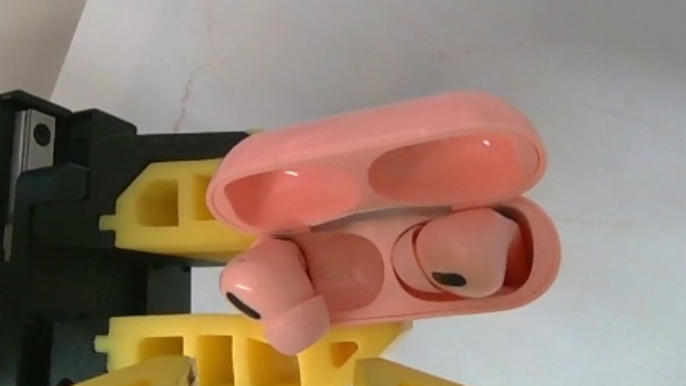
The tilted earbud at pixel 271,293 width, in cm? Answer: 1.2 cm
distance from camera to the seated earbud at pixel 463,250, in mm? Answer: 86 mm
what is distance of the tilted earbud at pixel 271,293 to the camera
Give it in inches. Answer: 3.9 in
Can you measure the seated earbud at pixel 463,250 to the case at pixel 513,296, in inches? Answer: 0.5 in
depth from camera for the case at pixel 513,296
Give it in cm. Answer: 9.2 cm
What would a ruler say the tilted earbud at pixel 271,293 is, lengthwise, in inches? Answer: 0.7 in
